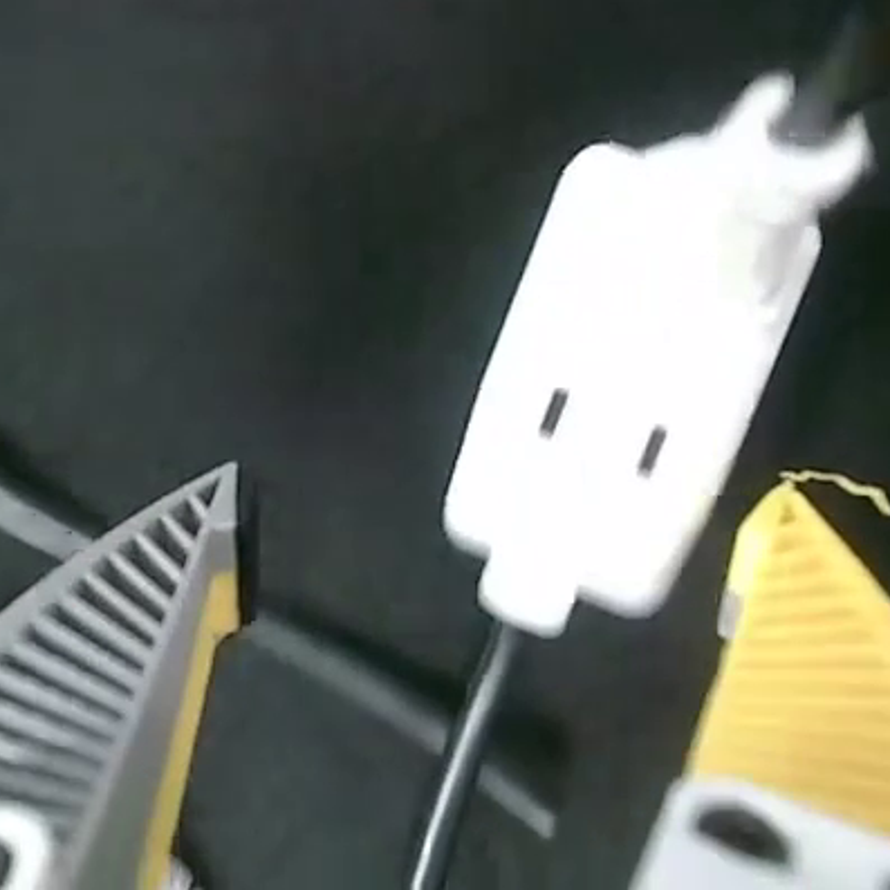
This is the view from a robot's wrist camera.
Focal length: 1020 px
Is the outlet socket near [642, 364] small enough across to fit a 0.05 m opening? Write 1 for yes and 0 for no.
1
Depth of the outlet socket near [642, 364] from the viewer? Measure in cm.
11.4 cm
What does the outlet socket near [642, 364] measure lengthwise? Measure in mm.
76 mm
